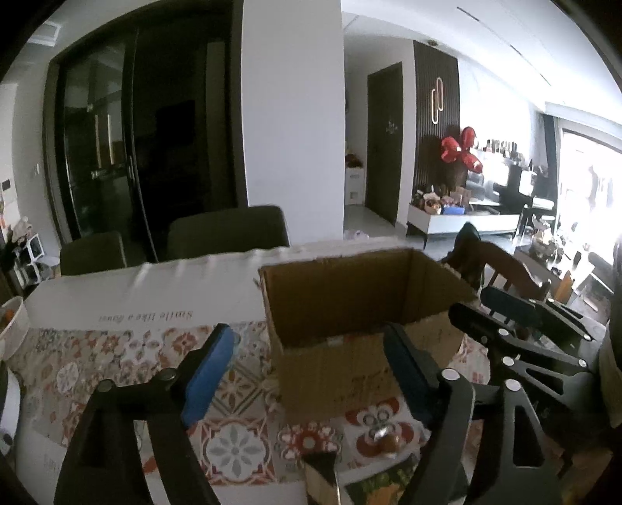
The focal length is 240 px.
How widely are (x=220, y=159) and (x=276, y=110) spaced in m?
0.459

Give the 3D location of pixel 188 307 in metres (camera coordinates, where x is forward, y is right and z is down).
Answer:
(0.455, -0.252, 0.092)

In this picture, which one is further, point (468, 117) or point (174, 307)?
point (468, 117)

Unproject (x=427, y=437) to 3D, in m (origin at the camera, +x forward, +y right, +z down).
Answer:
(0.213, 0.150, 0.218)

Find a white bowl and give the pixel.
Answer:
(12, 326)

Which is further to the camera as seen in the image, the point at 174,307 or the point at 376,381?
the point at 174,307

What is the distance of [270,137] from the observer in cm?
119.1

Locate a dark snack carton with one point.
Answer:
(323, 474)

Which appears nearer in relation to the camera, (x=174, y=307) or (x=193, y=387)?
(x=193, y=387)

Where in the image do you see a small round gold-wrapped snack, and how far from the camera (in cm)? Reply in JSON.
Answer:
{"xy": [389, 441], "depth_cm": 21.0}

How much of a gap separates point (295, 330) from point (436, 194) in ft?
8.421

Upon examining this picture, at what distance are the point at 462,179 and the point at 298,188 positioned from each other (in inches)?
81.97

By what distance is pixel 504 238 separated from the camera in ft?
8.663

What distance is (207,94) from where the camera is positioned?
1.109 m

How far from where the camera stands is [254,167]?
1255 millimetres

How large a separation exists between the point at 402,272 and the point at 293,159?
1142 mm

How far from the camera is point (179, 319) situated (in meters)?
0.422

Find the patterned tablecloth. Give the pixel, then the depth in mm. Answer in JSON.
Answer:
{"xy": [117, 365], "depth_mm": 298}

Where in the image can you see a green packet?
[381,482]

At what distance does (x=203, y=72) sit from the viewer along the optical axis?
1031mm

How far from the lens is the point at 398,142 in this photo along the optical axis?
97.51 inches

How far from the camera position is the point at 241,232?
689 mm
